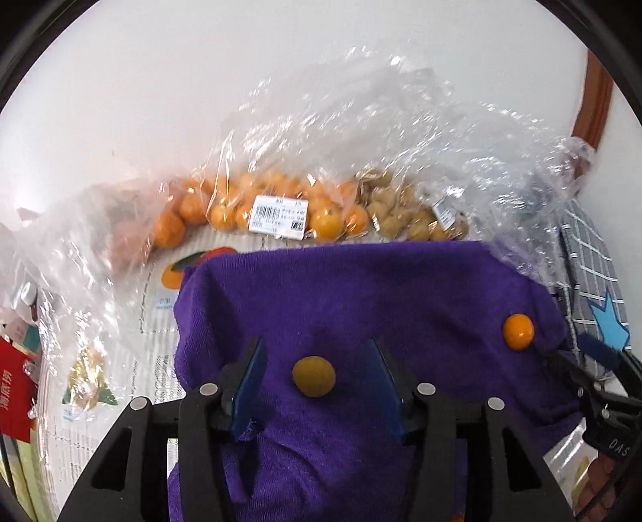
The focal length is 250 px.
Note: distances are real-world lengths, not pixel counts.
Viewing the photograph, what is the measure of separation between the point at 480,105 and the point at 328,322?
10.34 inches

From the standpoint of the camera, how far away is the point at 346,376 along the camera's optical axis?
16.7 cm

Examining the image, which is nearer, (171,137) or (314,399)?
(314,399)

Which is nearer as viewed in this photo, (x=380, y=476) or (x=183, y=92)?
(x=380, y=476)

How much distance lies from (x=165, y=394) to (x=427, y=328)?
0.22 meters

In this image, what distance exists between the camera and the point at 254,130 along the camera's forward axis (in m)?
0.22

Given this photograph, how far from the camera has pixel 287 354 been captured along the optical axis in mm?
175

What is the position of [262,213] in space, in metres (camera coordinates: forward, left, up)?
(0.234, 0.054, 0.064)

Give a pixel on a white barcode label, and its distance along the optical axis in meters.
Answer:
[278, 217], 0.234 meters

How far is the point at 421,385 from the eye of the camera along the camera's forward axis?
0.246 ft

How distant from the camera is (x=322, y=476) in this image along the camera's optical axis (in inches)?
4.87

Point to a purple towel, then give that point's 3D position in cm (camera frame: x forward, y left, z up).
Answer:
[361, 289], at (20.7, -3.8, -1.0)

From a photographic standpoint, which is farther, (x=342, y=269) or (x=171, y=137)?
(x=171, y=137)

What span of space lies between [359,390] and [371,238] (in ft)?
0.50

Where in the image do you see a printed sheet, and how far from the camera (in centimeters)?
(157, 305), 19.9 centimeters

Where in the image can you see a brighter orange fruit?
(519, 331)

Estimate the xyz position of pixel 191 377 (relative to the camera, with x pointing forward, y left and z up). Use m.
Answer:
(0.134, 0.080, -0.063)

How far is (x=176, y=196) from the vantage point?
23.8 centimetres

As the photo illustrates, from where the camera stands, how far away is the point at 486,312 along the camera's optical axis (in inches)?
7.64

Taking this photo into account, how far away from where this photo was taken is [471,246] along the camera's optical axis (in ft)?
0.66

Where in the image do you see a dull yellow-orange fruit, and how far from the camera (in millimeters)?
(313,376), 148 millimeters

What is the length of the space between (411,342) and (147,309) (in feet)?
0.79
